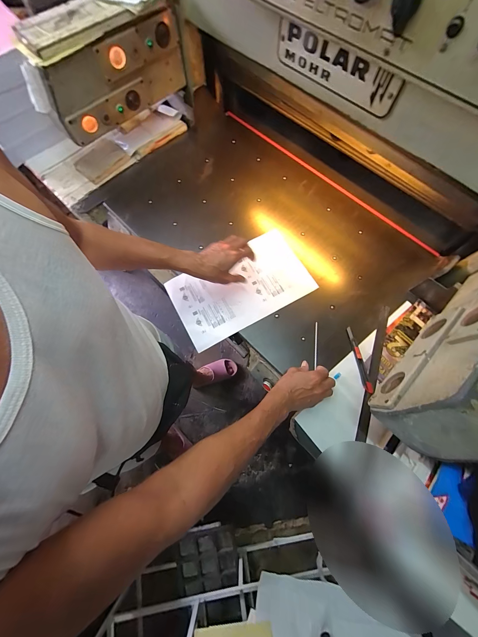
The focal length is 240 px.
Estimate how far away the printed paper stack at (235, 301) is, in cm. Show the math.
Edges: (179, 319), (297, 256)
True size parallel to the image plane ≈ 35.4 cm
Size in the image = √((297 - 179)² + (319 - 256)²) = 134 px
Depth = focal length · true size / size in the image = 240 · 35.4 / 134 = 63.4 cm
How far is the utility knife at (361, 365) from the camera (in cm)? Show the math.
Edges: (348, 327), (370, 395)
True size parallel to the image plane ≈ 17.0 cm
Size in the image = √((370 - 348)² + (395 - 327)²) = 71 px
Depth = focal length · true size / size in the image = 240 · 17.0 / 71 = 57.5 cm
